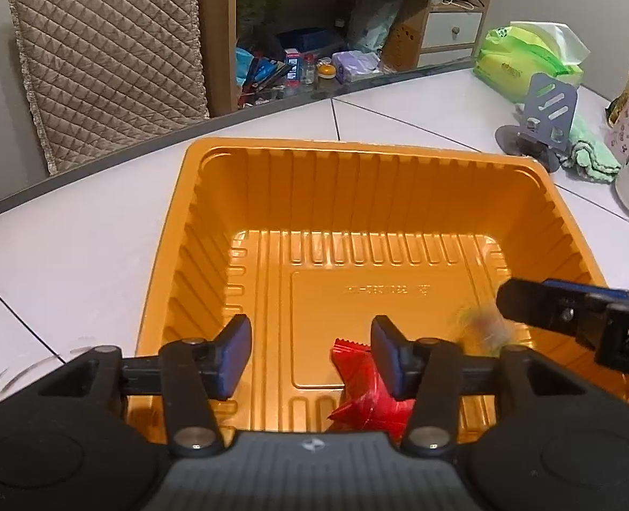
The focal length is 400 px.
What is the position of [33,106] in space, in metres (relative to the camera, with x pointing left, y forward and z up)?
(0.632, 0.685, 0.320)

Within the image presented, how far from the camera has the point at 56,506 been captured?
40mm

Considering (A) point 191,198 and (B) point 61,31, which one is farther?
(B) point 61,31

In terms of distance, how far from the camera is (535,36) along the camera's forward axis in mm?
436

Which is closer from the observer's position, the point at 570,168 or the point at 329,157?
the point at 329,157

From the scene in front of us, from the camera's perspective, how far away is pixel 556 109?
1.159 ft

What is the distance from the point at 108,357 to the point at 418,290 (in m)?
0.23

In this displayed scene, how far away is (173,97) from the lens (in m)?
0.89

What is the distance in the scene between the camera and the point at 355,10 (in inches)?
43.37

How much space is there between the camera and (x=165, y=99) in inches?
34.60

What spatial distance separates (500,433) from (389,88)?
478 mm

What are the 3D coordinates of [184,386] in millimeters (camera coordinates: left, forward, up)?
(28, 79, -28)

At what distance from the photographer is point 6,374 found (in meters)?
0.21

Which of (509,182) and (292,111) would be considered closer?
(509,182)

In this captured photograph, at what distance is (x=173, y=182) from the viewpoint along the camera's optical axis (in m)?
0.33

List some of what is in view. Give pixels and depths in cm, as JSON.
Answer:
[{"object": "green tissue pack", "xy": [531, 58], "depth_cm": 43.4}, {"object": "quilted beige cover", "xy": [108, 25], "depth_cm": 68.0}, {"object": "white tiled worktop", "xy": [82, 261], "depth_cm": 27.0}]

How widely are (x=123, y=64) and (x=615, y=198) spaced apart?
962 mm

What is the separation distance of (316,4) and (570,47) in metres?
0.98
